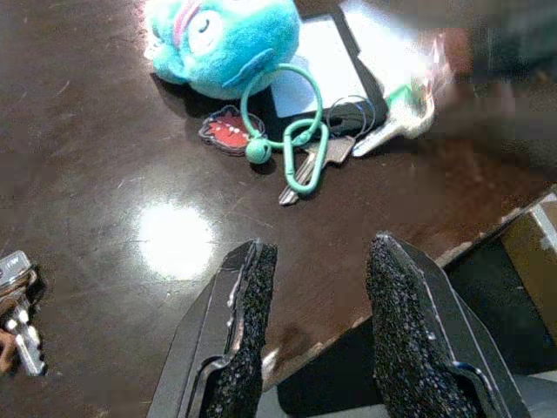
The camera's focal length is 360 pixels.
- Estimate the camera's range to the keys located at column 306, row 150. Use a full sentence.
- From where the picture was taken, the keys located at column 306, row 150 is about 179 millimetres away.
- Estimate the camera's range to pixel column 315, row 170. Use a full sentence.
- From where the picture was taken, pixel column 315, row 170 is about 170 millimetres away.
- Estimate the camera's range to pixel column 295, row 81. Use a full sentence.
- From where the picture was taken, pixel column 295, row 81 is about 200 millimetres away.
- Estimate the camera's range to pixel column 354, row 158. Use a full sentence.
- From where the picture was taken, pixel column 354, row 158 is about 182 millimetres away.
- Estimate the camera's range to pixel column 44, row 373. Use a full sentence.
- From where the picture was taken, pixel column 44, row 373 is about 129 millimetres away.
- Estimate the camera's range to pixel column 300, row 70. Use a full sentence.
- From where the picture was taken, pixel column 300, row 70 is about 179 millimetres away.
